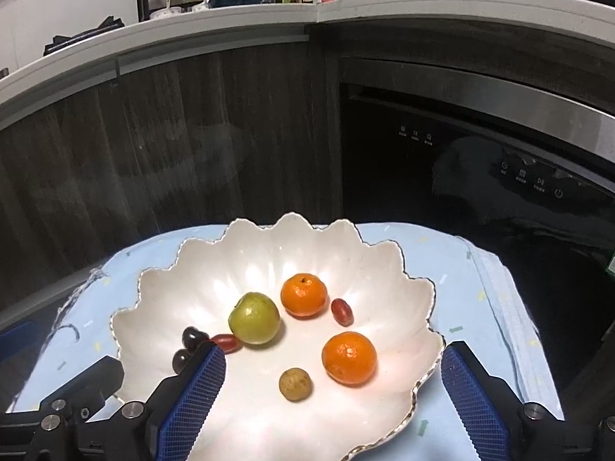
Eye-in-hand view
[request] Any idea how wide the small orange fruit at column 350, row 356 is?
[reply] approximately 43 mm
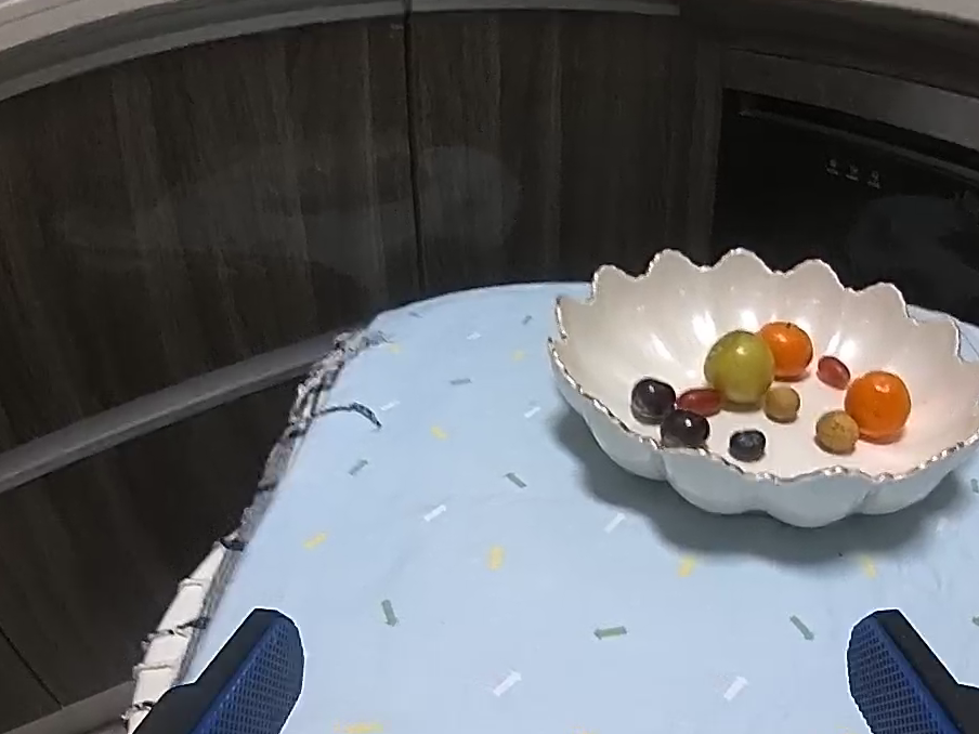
[request] Any idea how wide the green fruit is?
[reply] approximately 45 mm
